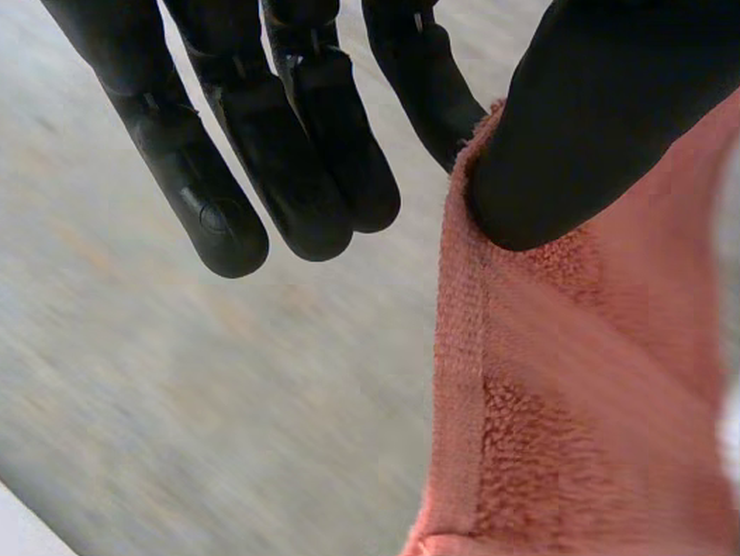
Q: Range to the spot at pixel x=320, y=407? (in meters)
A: 0.548 metres
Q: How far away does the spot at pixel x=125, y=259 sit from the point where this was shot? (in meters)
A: 0.580 metres
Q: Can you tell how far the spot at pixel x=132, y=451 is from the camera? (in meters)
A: 0.551 metres
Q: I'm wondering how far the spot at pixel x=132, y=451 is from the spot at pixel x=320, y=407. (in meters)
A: 0.191 metres
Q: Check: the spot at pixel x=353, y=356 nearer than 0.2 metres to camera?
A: No
